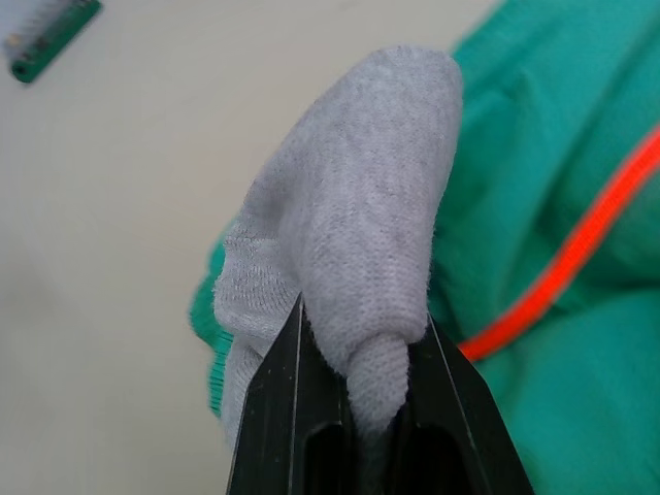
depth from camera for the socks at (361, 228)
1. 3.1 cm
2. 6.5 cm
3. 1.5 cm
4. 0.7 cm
2
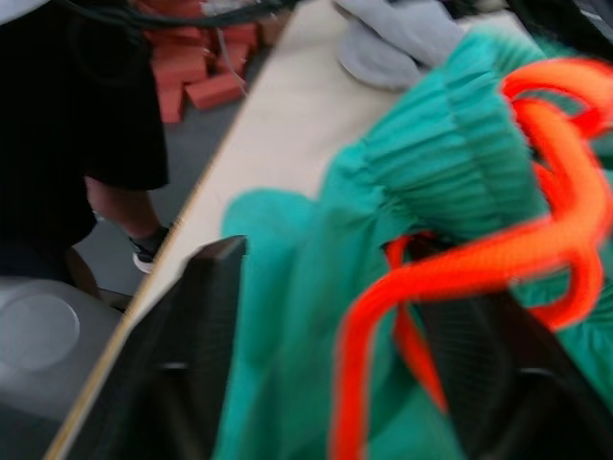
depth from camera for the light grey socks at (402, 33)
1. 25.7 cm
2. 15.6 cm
1
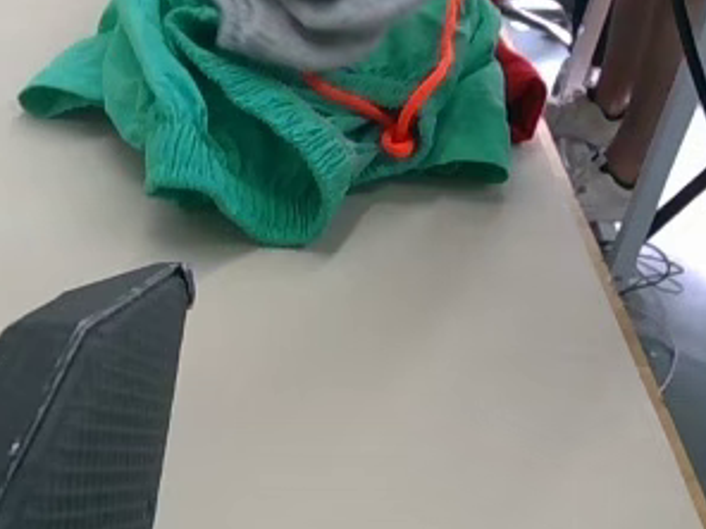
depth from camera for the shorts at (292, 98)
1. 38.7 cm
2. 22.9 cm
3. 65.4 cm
1
